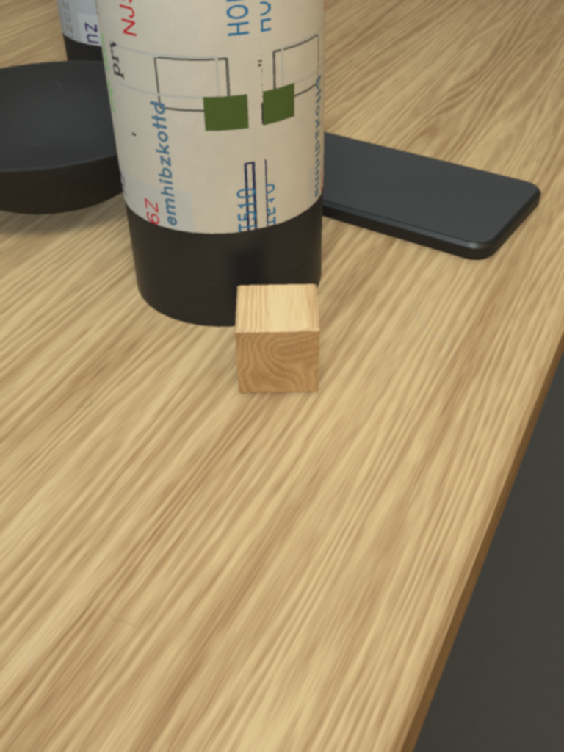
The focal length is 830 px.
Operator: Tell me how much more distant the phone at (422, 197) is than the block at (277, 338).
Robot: 10.7 cm
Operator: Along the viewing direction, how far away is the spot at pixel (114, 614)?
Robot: 21.6 cm
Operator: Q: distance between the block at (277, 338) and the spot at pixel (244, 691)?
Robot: 11.2 cm
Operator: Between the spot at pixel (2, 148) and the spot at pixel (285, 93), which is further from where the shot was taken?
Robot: The spot at pixel (2, 148)
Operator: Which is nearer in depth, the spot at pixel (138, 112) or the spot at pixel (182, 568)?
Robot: The spot at pixel (182, 568)
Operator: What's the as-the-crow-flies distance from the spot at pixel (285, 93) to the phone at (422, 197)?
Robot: 12.6 cm
